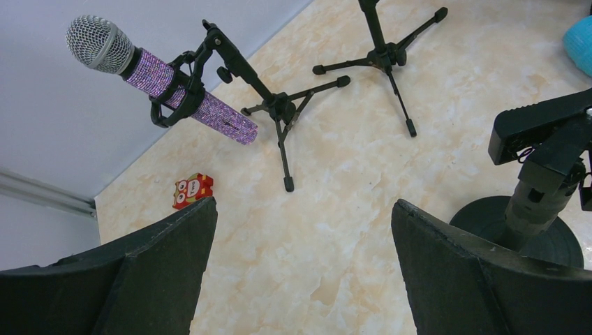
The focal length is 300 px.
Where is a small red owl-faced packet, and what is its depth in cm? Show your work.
Location: (192, 188)
Edge pixels: (174, 197), (213, 180)
Apparent size = √((213 - 174)² + (197 - 180)²) = 43 px
Actual size ≈ 7.2 cm
Distance = focal length · actual size / apparent size = 300 · 7.2 / 43 = 50.2 cm
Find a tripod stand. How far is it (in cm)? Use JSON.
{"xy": [387, 56], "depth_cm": 41.1}
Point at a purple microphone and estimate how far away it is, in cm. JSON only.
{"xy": [101, 47], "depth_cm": 28.1}
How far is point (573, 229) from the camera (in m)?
0.279
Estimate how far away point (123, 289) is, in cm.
7.3
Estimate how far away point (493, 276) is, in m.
0.070
